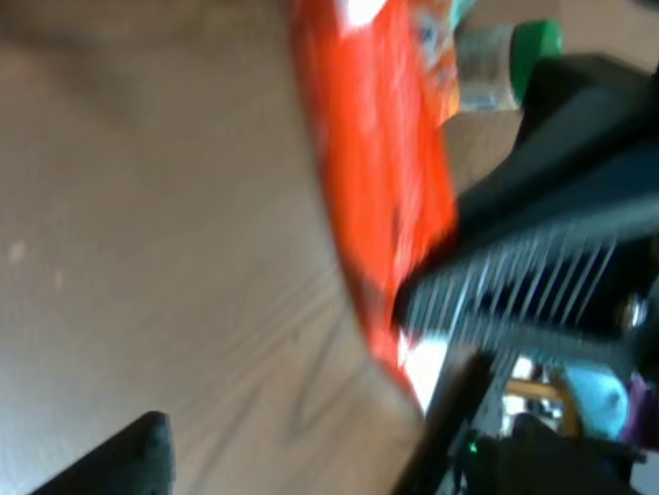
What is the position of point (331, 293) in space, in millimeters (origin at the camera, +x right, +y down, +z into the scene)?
(1, 30, 345)

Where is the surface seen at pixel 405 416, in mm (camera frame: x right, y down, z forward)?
(64, 143, 450)

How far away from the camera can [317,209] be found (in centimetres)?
32.7

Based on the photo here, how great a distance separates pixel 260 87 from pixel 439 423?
369mm

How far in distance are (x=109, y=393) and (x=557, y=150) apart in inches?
7.51

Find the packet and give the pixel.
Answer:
(375, 152)

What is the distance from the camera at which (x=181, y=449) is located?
0.252m

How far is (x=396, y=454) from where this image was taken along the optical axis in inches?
17.34

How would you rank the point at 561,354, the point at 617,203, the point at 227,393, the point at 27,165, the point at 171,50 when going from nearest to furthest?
1. the point at 617,203
2. the point at 561,354
3. the point at 27,165
4. the point at 171,50
5. the point at 227,393

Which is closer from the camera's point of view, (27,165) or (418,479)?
(27,165)

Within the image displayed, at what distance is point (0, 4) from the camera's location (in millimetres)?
174

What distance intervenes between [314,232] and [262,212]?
4.8cm

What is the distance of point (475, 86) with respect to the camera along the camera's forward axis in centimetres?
43.0

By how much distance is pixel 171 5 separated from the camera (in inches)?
9.03

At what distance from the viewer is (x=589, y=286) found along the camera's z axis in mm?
124

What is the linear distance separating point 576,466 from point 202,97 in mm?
221

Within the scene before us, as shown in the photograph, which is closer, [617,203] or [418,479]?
[617,203]

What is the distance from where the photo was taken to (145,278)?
0.228 meters
